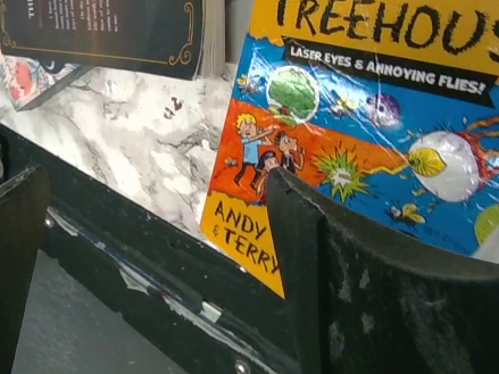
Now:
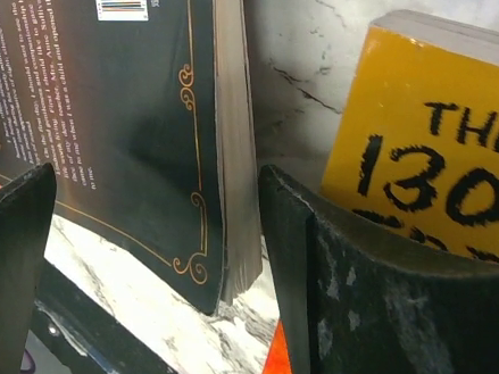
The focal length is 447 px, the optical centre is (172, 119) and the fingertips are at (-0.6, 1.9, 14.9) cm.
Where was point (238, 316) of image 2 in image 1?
[205, 138]
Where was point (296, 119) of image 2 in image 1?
out of view
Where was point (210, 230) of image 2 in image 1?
[195, 26]
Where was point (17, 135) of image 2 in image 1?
[59, 9]
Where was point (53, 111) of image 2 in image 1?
out of view
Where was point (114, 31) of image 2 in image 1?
out of view
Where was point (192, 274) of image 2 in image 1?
[181, 60]
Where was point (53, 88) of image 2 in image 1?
out of view
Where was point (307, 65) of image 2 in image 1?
out of view
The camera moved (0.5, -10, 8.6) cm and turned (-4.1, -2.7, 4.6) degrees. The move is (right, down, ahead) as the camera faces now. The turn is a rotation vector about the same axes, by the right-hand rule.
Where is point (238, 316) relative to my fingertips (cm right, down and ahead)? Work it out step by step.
Match in image 1: (205, 138)
Lens distortion: small
With the camera's turn undone = (205, 138) rotated by (4.1, 2.7, -4.6) degrees = (226, 102)
Disparity in y = 102 - 316 = -214 px
Pixels from centre = 102 - 119 = -17 px
Depth = (focal length · move down - pixels from centre · move ahead) / disparity = (447 · (-10) - (-17) · 8.6) / (-214) = (-4470 - (-146.2)) / (-214) = -4323.8 / (-214) = 20.2 cm
Right of the camera = (x - centre x) · depth / focal length = (238 - 172) · 20.2 / 447 = 3.0 cm
Down from the camera = (y - centre y) · depth / focal length = (316 - 119) · 20.2 / 447 = 8.9 cm
Offset = (right, down, depth) - fingertips = (3.0, 8.9, 20.2) - (-0.6, 1.9, 14.9) = (3.6, 7.0, 5.3) cm
Is that point where the fingertips would close? no
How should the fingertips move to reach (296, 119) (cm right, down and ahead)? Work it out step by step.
Match in image 1: out of view, so can't triangulate
Depth by eye ≈ 14.4 cm
Right of the camera = (x - centre x) · depth / focal length = (296 - 172) · 14.4 / 447 = 4.0 cm
Down from the camera = (y - centre y) · depth / focal length = (119 - 119) · 14.4 / 447 = 0.0 cm
Offset = (right, down, depth) - fingertips = (4.0, 0.0, 14.4) - (-0.6, 1.9, 14.9) = (4.6, -1.9, -0.5) cm
Is that point where the fingertips would close? maybe
